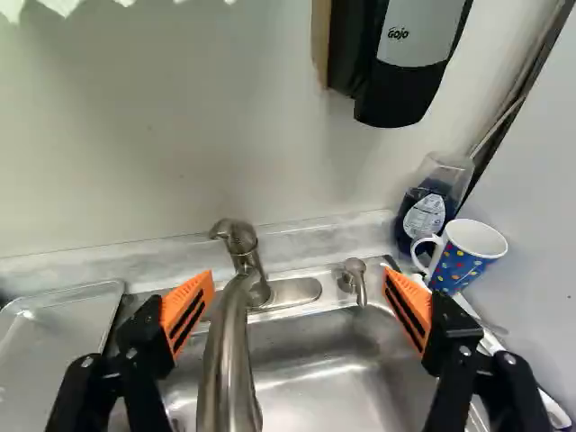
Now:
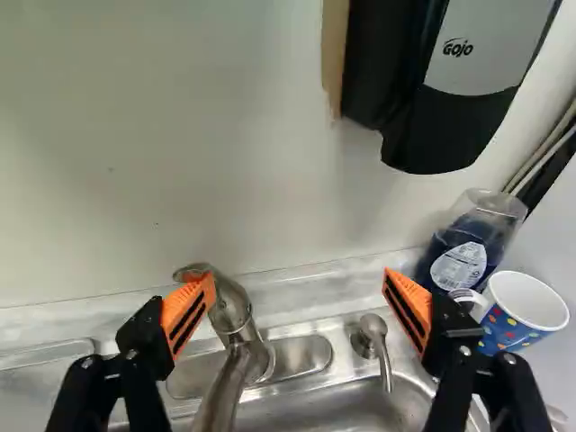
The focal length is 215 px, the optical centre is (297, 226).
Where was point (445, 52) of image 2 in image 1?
[389, 36]
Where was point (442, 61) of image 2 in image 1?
[387, 43]
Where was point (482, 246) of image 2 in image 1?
[441, 196]
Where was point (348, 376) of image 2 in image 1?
[334, 306]
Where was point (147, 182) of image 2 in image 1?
[176, 139]
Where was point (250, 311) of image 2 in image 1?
[256, 244]
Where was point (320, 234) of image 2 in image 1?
[313, 191]
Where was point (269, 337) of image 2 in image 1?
[270, 279]
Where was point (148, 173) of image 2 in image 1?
[177, 131]
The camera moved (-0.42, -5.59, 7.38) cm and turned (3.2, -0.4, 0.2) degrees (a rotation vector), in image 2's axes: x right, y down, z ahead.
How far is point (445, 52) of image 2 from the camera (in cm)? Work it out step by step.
Same point in image 1: (389, 36)
Lens distortion: small
Without the rotation = (389, 36) rotated by (-3.2, 0.4, -0.2) degrees = (386, 56)
Parallax in x = 386 - 445 = -59 px
Pixels from centre = 386 - 297 = 89 px
Depth = (focal length * move right - pixels from centre * move ahead) / parallax = (215 * (-0.42) - 89 * 7.38) / (-59) = (-90.3 - 656.82) / (-59) = -747.12 / (-59) = 12.7 cm
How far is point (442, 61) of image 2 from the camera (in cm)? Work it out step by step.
Same point in image 1: (387, 43)
Lens distortion: small
Without the rotation = (387, 43) rotated by (-3.2, 0.4, -0.2) degrees = (384, 62)
Parallax in x = 384 - 442 = -58 px
Pixels from centre = 384 - 297 = 87 px
Depth = (focal length * move right - pixels from centre * move ahead) / parallax = (215 * (-0.42) - 87 * 7.38) / (-58) = (-90.3 - 642.06) / (-58) = -732.36 / (-58) = 12.6 cm
